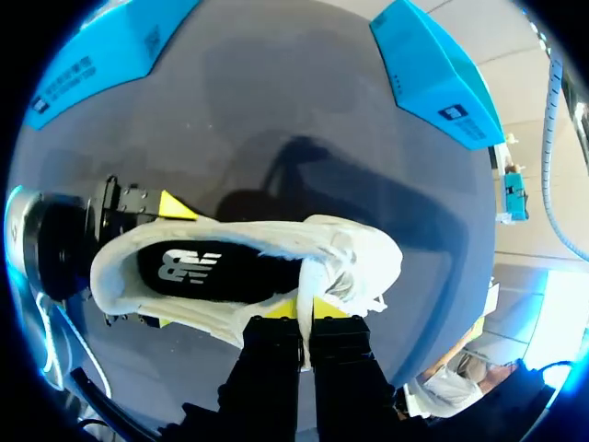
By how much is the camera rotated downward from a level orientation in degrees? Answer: about 73°
